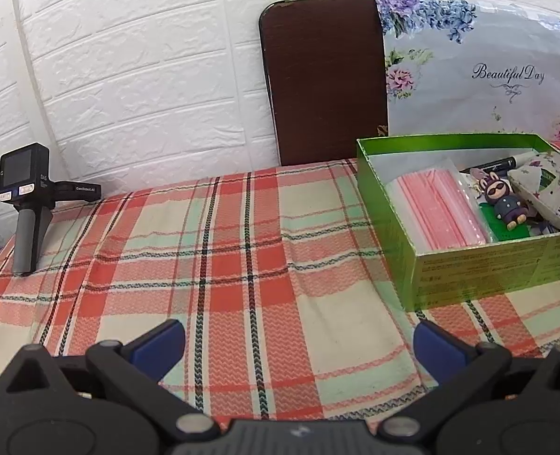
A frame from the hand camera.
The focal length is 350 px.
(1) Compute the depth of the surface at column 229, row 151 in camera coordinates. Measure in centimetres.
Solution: That's 53.7 centimetres.
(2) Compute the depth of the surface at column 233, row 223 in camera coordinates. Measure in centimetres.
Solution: That's 42.1 centimetres.
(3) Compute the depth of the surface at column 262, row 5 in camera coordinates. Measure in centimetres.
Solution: That's 41.5 centimetres.
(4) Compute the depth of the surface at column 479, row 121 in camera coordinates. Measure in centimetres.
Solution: That's 50.6 centimetres.
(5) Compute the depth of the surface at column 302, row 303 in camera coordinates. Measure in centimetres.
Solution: That's 30.3 centimetres.
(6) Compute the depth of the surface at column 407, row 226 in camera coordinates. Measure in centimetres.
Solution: That's 30.9 centimetres.
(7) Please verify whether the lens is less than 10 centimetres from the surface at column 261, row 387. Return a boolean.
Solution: false
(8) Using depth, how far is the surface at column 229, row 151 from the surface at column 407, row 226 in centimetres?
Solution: About 32.3 centimetres apart.
